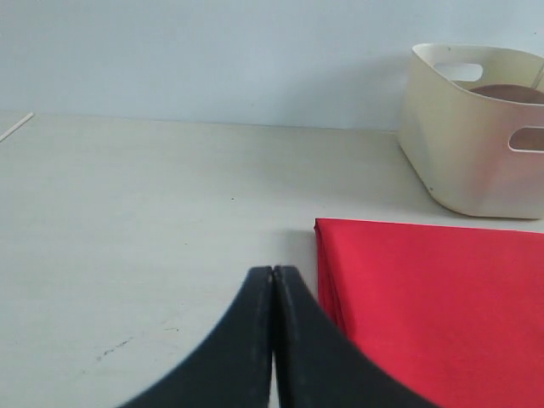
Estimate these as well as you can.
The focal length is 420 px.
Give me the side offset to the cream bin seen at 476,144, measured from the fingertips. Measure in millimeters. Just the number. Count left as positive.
-212

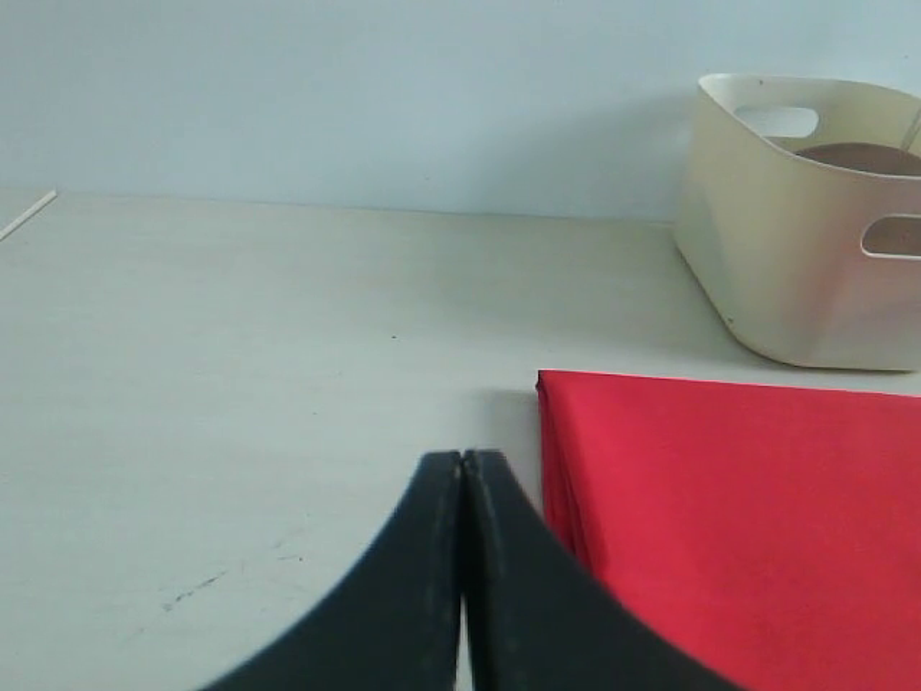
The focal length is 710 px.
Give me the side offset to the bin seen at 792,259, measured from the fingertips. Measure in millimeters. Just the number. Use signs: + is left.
-208

